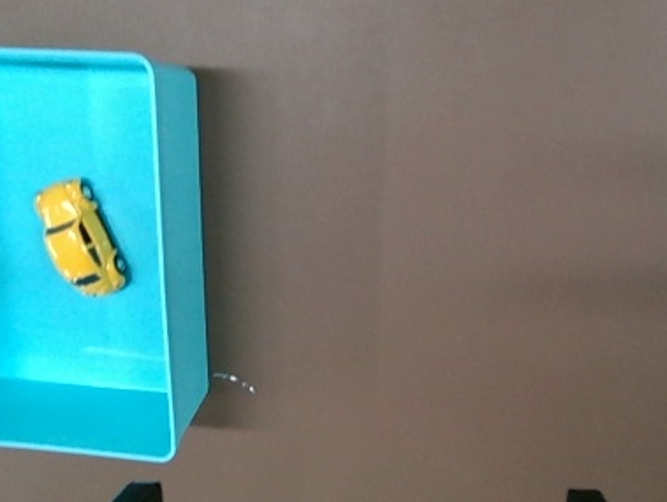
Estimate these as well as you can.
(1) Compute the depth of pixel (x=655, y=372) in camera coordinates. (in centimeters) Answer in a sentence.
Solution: The estimated depth of pixel (x=655, y=372) from the camera is 57.5 centimeters.
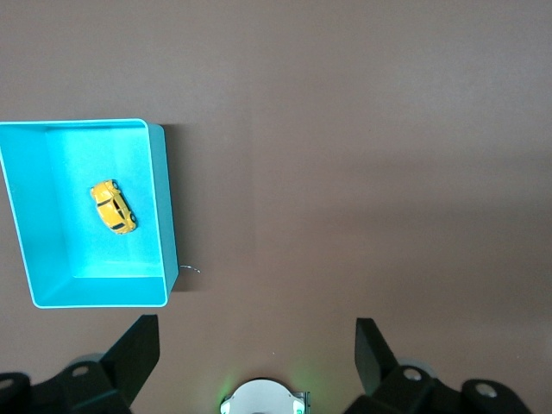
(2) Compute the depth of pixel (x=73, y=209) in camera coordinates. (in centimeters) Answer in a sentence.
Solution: The estimated depth of pixel (x=73, y=209) from the camera is 64.9 centimeters.
